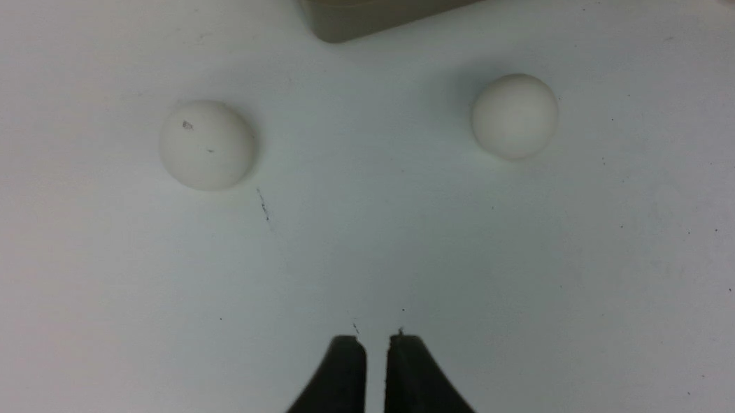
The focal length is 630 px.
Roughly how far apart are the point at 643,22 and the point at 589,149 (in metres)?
0.09

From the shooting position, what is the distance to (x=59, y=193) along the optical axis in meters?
0.29

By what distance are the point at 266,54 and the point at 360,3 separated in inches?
3.77

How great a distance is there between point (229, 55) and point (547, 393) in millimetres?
225

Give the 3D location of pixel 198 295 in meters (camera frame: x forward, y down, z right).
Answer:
(0.282, 0.040, -0.076)

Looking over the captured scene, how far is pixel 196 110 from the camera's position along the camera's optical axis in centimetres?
27.1

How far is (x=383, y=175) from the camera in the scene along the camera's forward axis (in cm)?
31.3

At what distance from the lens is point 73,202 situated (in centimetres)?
28.8

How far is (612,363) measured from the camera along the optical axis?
0.30 meters

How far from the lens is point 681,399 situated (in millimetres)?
299

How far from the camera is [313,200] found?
30.4 centimetres

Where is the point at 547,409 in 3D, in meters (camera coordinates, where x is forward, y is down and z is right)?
(0.288, 0.093, 0.083)

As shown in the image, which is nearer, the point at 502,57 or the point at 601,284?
the point at 601,284

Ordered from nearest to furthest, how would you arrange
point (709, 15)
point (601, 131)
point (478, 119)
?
point (478, 119) → point (601, 131) → point (709, 15)

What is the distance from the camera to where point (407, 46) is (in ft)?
1.11

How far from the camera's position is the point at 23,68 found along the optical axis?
0.30 meters

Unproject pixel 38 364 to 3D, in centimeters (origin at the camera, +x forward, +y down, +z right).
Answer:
(26.4, 6.7, -13.8)

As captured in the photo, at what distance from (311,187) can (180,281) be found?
0.07m

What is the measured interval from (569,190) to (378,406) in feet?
0.48

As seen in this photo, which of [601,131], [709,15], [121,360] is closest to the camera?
[121,360]

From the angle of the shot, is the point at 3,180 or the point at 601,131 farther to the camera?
the point at 601,131

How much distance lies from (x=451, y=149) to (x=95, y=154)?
17.2cm
